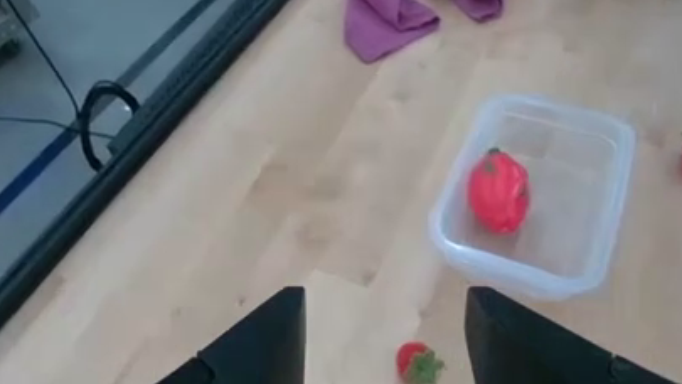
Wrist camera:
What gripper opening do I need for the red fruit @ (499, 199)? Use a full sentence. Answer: The real width of the red fruit @ (499, 199) is roughly 5.3 cm.
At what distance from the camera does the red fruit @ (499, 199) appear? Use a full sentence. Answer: Along the camera's viewing axis, the red fruit @ (499, 199) is 40.3 cm out.
